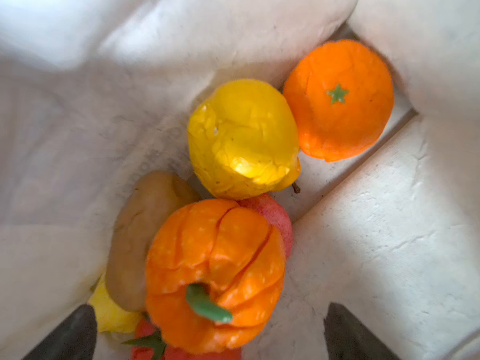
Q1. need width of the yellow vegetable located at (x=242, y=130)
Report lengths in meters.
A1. Just about 0.061 m.

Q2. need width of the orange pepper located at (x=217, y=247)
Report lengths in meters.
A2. Just about 0.067 m.

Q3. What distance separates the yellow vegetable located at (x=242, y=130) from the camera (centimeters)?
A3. It's 13.9 cm away.

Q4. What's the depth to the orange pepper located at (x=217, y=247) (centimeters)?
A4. Maybe 12.1 cm.

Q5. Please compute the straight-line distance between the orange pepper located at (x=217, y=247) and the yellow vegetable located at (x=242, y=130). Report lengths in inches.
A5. Around 2.2 in, point to point.

